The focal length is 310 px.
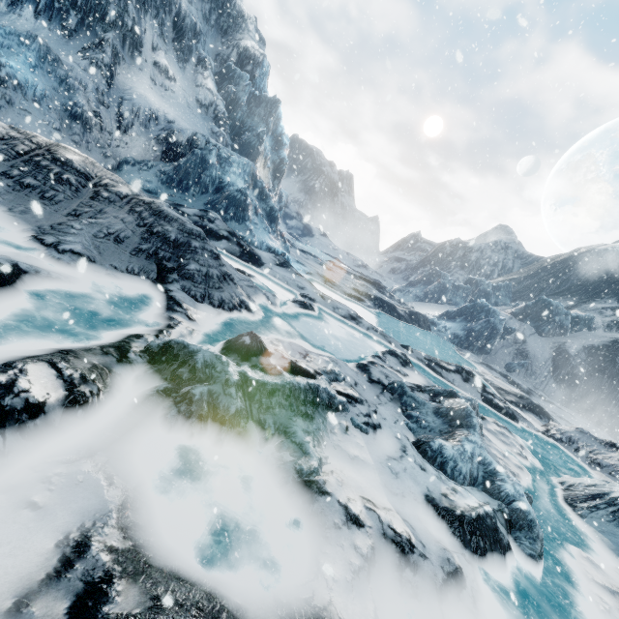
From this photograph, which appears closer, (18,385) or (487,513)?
(18,385)

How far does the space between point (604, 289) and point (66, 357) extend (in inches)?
2493

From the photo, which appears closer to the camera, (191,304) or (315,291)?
(191,304)

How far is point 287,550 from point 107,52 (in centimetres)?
2894

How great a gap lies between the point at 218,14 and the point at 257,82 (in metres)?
9.11

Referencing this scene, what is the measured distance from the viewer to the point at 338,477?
195 inches

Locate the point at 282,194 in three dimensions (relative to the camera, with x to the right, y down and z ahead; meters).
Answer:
(-3.80, -16.37, 44.22)

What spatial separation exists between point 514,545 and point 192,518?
606cm

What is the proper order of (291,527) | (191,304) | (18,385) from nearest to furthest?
1. (18,385)
2. (291,527)
3. (191,304)

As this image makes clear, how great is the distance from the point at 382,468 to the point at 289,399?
2.18m

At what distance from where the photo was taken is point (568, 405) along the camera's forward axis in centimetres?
3091

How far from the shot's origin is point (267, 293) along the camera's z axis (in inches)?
495

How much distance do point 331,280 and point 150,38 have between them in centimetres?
2662

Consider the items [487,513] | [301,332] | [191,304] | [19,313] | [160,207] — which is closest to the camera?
[19,313]

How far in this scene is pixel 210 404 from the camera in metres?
4.75

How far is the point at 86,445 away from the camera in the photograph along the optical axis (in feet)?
11.5

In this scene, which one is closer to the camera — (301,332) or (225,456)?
(225,456)

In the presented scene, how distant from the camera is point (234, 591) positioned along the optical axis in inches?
119

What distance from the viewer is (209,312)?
26.9 feet

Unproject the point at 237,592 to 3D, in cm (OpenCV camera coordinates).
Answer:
(-71, 278, 304)

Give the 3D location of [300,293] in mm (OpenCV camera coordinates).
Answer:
(-479, -831, 16125)

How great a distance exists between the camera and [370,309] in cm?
2511

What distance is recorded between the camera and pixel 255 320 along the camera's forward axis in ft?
32.0
